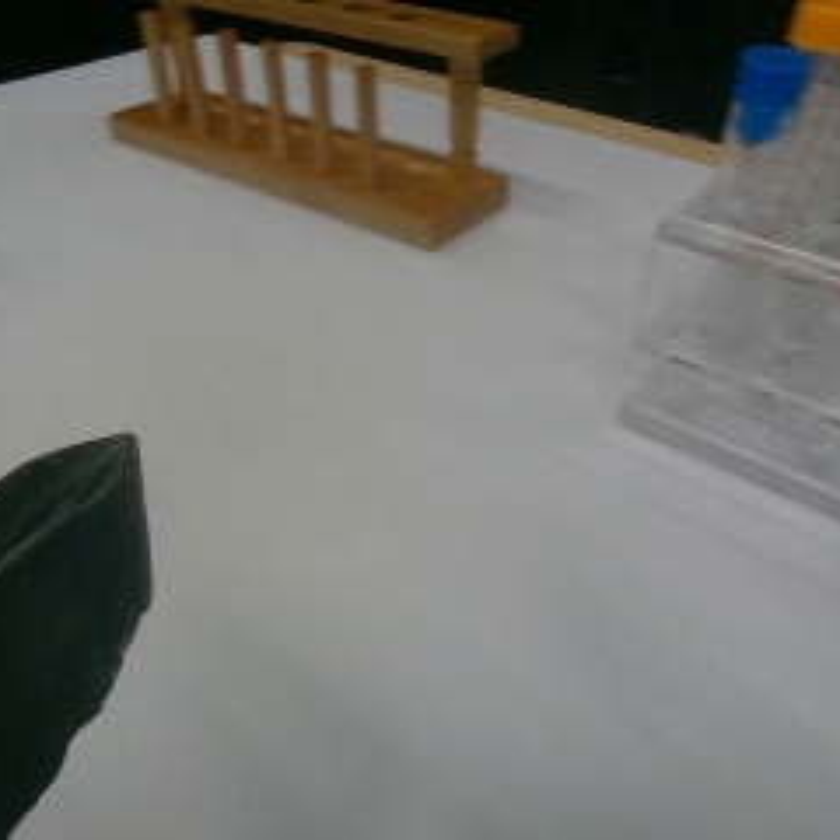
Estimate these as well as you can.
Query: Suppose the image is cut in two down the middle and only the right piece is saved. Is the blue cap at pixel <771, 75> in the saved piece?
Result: Yes
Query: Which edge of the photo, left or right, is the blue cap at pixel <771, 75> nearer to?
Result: Right
